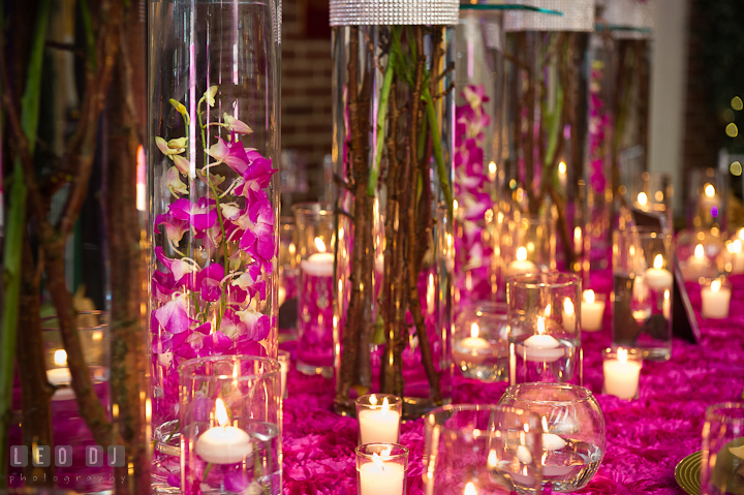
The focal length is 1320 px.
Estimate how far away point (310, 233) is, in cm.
188.8
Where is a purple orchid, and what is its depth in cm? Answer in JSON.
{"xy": [195, 212], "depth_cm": 142.4}
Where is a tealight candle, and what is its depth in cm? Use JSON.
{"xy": [223, 440], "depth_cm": 124.5}
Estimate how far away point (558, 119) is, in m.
2.482
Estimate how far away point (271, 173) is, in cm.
145.3
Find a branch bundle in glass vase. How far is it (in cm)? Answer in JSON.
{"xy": [394, 214], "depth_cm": 164.5}
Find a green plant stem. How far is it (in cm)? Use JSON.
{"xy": [381, 123], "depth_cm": 163.2}
